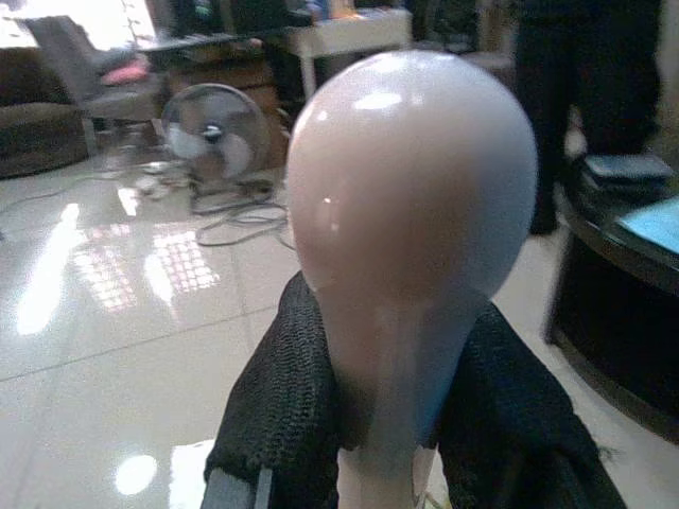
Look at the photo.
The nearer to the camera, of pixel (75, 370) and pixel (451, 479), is pixel (451, 479).
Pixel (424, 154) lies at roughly five centimetres from the camera.
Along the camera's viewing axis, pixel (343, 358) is six centimetres out.
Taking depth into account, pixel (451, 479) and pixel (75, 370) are one hundred thirty-two centimetres apart.
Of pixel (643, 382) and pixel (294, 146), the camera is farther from pixel (643, 382).
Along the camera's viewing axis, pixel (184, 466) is ninety-one centimetres out.
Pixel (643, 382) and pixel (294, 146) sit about one hundred six centimetres from each other.
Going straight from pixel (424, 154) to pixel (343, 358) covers three centimetres.
